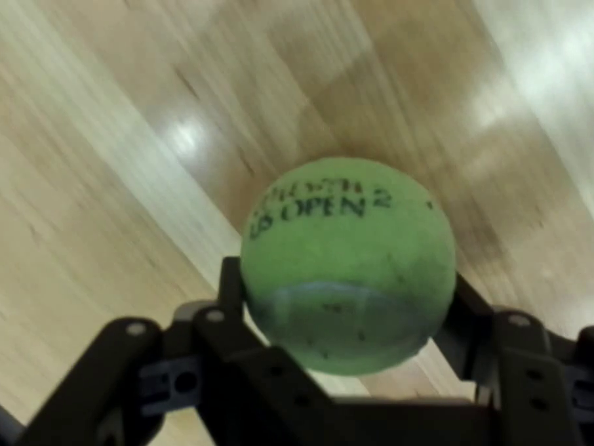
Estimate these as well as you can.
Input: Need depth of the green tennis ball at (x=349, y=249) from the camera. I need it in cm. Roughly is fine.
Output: About 12 centimetres
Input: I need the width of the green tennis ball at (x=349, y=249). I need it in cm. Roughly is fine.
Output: About 6 centimetres
